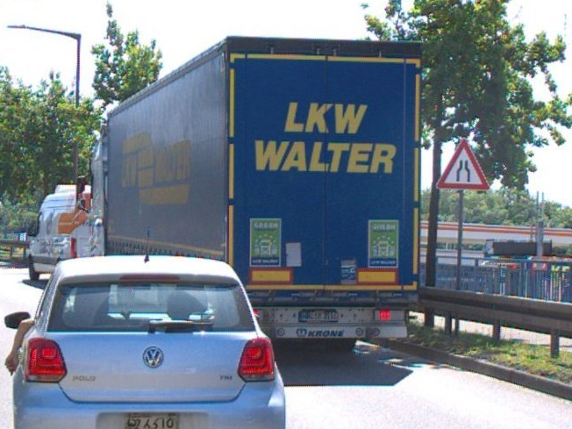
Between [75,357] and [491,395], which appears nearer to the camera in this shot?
[75,357]

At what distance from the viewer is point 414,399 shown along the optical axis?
572 inches

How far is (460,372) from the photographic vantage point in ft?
57.9

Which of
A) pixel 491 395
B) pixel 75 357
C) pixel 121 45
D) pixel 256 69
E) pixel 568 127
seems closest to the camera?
pixel 75 357

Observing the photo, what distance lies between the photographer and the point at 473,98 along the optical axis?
73.6 feet

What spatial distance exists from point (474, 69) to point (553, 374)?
729cm

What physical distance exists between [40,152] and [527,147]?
35.3 metres

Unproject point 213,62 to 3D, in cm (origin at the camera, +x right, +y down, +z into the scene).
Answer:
(-97, -193, 1890)

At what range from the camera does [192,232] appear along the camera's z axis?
20530 millimetres

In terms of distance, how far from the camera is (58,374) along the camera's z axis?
813 cm

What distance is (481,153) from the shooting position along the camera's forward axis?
24199 mm

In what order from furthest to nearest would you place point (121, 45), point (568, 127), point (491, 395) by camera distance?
1. point (121, 45)
2. point (568, 127)
3. point (491, 395)

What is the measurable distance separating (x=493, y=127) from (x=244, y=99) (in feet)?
18.5

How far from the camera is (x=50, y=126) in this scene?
57.3 m

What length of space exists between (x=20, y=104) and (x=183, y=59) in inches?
2077

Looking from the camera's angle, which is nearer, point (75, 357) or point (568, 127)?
point (75, 357)

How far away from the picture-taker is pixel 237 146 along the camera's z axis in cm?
1765

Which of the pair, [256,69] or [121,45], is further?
[121,45]

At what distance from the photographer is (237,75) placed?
58.4 ft

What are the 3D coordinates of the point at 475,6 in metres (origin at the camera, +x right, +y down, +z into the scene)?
(2.87, -3.02, 21.98)

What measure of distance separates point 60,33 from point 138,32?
6.00 metres

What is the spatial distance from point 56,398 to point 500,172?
1652 cm

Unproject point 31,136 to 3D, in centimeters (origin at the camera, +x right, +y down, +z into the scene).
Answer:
(-1057, -310, 5821)
